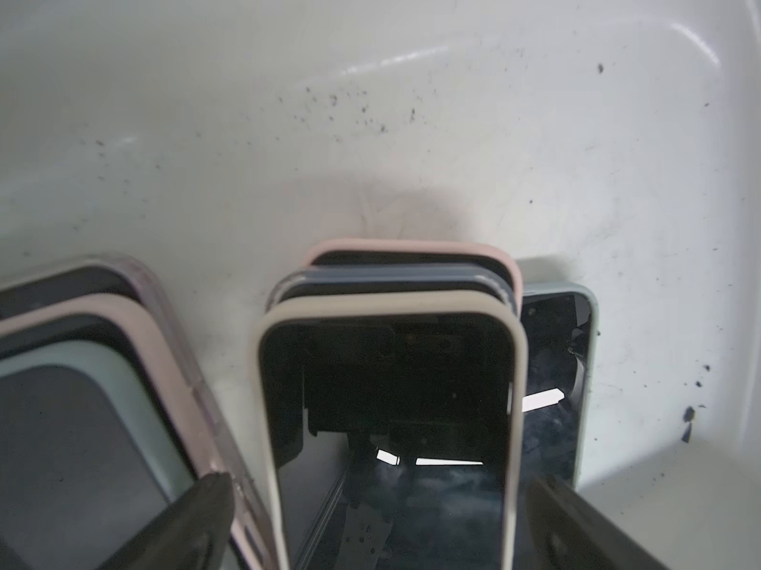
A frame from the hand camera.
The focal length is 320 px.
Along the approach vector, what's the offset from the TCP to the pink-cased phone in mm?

43 mm

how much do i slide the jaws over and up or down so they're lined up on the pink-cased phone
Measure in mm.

8 mm left, 55 mm up

